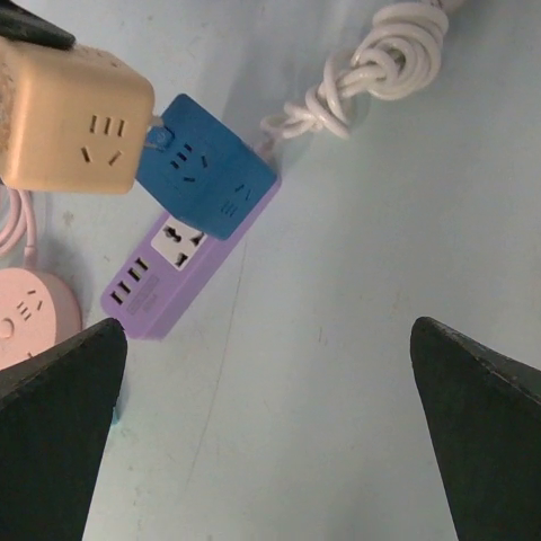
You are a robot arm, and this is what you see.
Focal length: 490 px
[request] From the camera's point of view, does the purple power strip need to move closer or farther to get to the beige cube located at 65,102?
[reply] Closer
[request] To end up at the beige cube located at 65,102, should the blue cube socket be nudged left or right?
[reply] Left
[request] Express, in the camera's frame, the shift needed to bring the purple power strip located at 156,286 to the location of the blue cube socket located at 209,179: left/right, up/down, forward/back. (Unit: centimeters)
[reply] 4.6 cm to the right, 6.3 cm up, 7.0 cm back
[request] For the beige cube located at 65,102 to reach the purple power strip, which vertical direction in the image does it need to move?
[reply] Down
